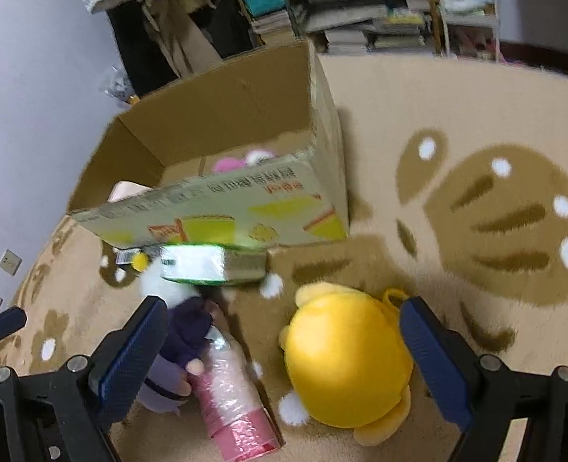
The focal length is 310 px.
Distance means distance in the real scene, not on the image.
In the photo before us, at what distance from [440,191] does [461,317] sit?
0.110 meters

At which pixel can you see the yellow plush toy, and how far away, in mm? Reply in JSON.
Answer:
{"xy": [347, 369], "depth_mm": 155}

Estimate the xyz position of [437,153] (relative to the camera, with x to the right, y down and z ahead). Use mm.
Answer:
(147, -73, 260)

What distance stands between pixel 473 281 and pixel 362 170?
14.7 centimetres

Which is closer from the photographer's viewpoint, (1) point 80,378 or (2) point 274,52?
(1) point 80,378

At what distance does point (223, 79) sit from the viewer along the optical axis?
27.1cm

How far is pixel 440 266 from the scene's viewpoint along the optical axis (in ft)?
0.679

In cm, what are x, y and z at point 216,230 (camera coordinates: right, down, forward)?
(-5.5, 0.0, 24.6)

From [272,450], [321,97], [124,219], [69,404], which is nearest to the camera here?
[69,404]

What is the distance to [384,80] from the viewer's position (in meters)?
0.354

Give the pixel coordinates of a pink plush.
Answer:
(236, 161)

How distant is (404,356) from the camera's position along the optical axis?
15.6 cm

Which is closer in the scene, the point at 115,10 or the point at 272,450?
the point at 272,450

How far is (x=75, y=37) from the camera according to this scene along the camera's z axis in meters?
0.870

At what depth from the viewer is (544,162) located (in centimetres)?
20.6

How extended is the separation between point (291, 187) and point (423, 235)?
0.379ft

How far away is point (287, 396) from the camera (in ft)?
0.657

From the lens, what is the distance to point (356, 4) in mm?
832

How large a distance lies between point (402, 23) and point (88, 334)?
3.775 ft
